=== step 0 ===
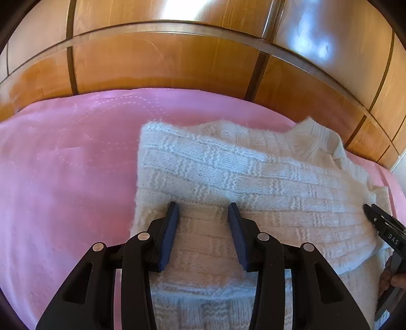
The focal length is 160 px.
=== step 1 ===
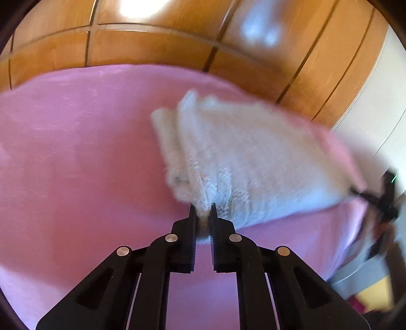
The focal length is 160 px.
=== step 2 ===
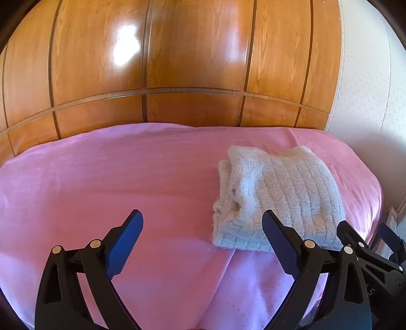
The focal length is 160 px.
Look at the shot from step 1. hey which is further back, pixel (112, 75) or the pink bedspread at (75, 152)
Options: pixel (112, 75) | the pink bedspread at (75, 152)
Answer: pixel (112, 75)
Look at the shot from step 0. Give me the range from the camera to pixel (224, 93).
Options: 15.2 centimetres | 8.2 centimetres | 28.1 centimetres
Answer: 28.1 centimetres
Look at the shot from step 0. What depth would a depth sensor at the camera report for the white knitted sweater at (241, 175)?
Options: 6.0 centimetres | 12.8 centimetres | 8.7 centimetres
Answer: 12.8 centimetres
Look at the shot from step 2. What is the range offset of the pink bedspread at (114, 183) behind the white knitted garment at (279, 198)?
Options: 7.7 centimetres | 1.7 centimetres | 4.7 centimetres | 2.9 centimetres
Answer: 7.7 centimetres
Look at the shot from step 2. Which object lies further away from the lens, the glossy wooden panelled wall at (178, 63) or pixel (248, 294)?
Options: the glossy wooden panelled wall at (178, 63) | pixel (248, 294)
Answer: the glossy wooden panelled wall at (178, 63)
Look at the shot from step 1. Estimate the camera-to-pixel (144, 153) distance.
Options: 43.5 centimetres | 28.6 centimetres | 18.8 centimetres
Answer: 18.8 centimetres
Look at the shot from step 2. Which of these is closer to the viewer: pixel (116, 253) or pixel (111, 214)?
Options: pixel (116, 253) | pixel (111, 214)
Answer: pixel (116, 253)
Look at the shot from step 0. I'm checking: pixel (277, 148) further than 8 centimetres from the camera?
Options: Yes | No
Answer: Yes
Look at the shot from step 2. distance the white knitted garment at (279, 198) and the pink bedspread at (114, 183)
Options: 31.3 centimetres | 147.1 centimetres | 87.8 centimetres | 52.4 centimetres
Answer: 31.3 centimetres
